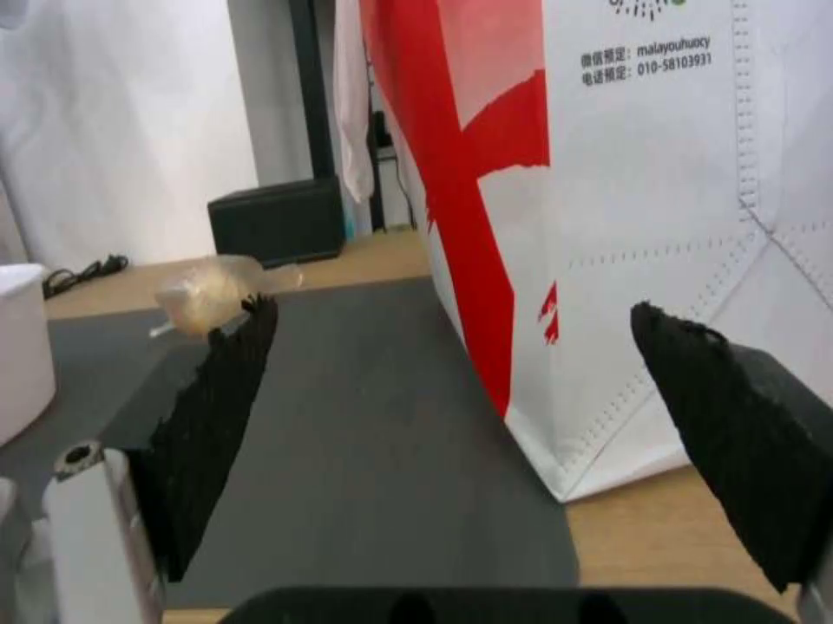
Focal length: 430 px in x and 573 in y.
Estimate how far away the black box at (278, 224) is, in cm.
69.1
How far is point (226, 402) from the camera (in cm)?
9.4
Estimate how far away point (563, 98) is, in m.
0.182
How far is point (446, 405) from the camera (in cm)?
31.8
